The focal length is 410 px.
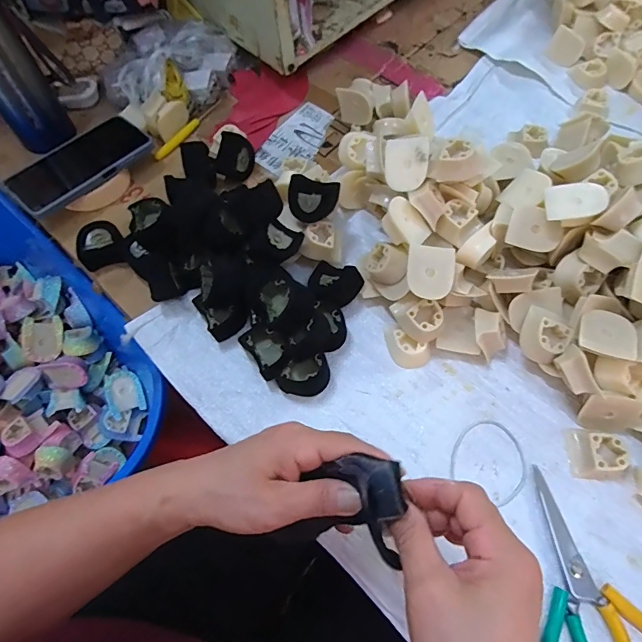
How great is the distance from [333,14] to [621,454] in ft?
2.017

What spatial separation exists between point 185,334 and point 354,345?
17.5 centimetres

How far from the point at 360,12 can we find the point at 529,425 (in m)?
0.570

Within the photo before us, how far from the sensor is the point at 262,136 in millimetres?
542

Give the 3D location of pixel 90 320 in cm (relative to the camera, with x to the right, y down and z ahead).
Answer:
(-32.1, -0.1, 57.3)

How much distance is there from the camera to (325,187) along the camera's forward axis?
0.409 metres

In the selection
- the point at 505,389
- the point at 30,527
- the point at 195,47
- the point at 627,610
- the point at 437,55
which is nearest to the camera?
the point at 30,527

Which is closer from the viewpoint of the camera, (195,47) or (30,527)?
(30,527)

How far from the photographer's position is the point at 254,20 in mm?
506

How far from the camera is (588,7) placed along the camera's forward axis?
0.554 metres

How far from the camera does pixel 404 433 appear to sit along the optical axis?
0.378m

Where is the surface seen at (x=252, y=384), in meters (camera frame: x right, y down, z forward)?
(-0.066, 0.062, 0.401)

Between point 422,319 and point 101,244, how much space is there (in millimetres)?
348

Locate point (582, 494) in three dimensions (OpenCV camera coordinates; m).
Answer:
(0.223, 0.148, 0.351)

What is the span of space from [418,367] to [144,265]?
0.975 ft

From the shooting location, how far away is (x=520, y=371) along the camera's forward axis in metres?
0.399

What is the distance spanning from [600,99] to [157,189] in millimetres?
581

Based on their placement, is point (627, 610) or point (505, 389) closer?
point (627, 610)

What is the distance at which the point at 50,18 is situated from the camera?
0.516m

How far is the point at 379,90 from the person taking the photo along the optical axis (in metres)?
0.497

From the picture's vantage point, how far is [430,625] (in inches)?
7.81

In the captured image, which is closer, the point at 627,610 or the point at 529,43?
the point at 627,610

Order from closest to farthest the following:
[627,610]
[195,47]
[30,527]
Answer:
[30,527]
[627,610]
[195,47]
